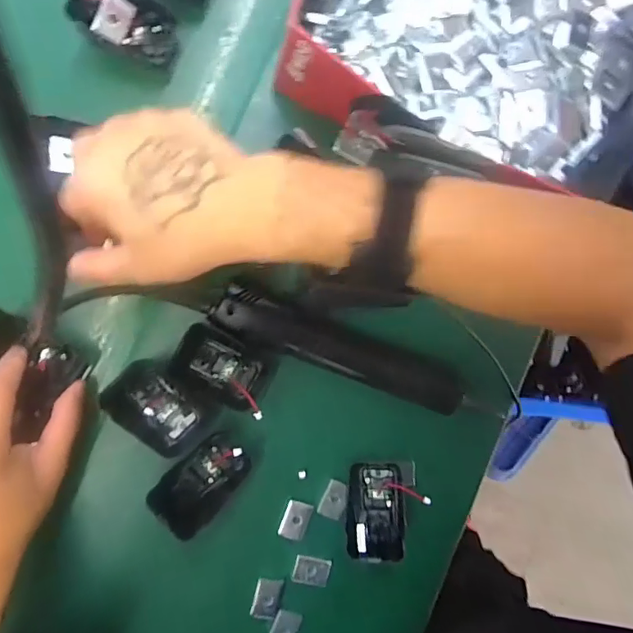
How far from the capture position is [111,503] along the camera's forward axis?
392 millimetres

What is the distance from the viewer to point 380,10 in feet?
1.186

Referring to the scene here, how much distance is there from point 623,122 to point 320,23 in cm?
22.6

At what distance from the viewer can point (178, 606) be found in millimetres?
385

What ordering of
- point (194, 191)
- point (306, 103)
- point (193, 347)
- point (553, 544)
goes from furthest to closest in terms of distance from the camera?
1. point (553, 544)
2. point (306, 103)
3. point (193, 347)
4. point (194, 191)

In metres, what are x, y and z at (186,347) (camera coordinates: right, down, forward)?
(-0.087, 0.021, 0.337)

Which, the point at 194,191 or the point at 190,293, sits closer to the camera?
the point at 194,191

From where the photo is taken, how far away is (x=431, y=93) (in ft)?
1.138

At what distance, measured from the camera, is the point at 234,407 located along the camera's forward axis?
372mm

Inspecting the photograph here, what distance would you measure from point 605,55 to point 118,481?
0.492 m

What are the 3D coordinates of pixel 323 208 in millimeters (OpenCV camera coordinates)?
(3, -53, 248)

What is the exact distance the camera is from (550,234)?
269 mm

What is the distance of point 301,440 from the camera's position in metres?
0.389

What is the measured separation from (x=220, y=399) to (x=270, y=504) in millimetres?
91

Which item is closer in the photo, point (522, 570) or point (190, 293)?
point (190, 293)

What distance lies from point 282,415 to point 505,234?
20.9 centimetres

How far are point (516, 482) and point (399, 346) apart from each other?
915 mm

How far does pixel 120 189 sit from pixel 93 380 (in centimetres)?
17.9

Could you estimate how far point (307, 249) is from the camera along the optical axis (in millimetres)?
252

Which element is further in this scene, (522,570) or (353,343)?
(522,570)

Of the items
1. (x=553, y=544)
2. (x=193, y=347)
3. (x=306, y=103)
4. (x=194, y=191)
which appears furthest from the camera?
(x=553, y=544)

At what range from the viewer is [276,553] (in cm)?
38.4

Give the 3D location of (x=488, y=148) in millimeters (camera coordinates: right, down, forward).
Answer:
(120, -118, 349)
